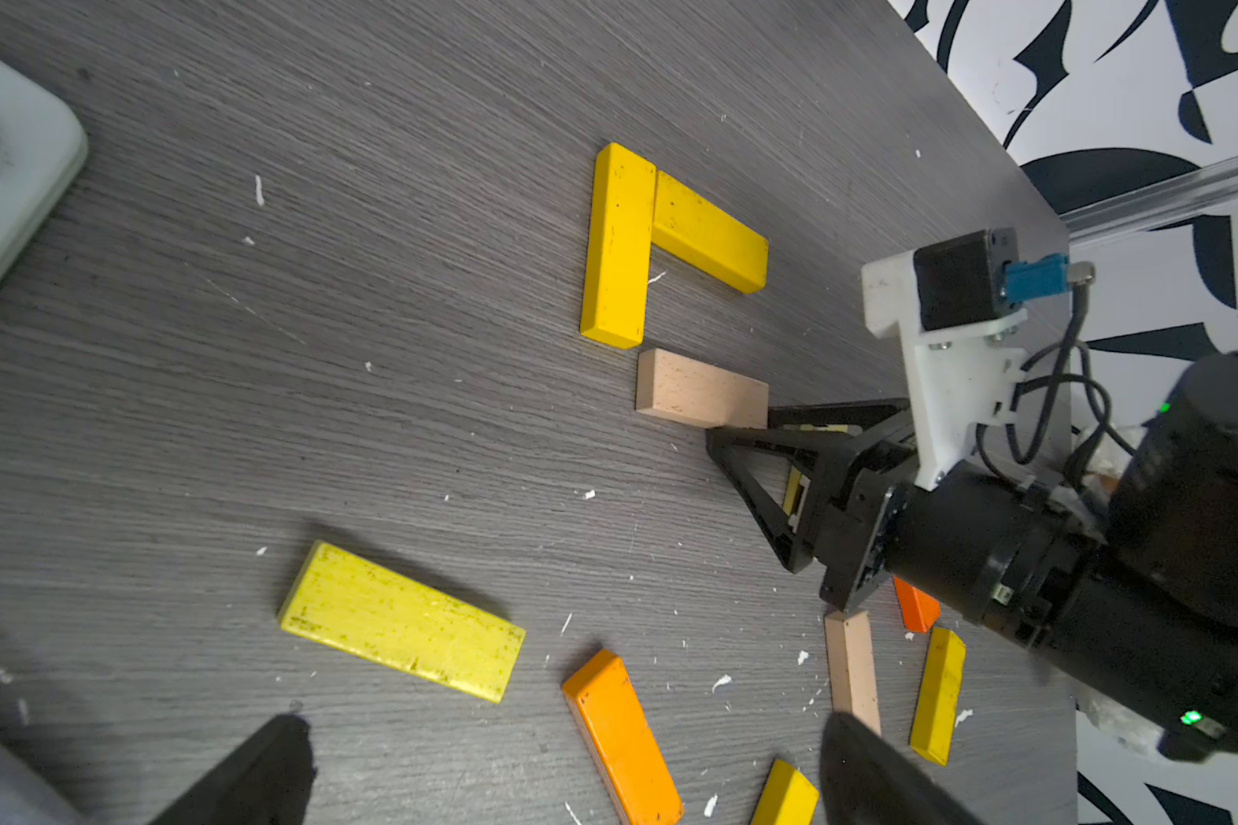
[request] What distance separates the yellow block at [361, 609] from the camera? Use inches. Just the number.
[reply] 7.2
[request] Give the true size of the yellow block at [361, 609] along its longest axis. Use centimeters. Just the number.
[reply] 8.7
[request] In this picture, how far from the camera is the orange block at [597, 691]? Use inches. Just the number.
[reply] 9.2
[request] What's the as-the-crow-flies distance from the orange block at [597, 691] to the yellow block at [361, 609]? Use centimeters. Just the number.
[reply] 11.1
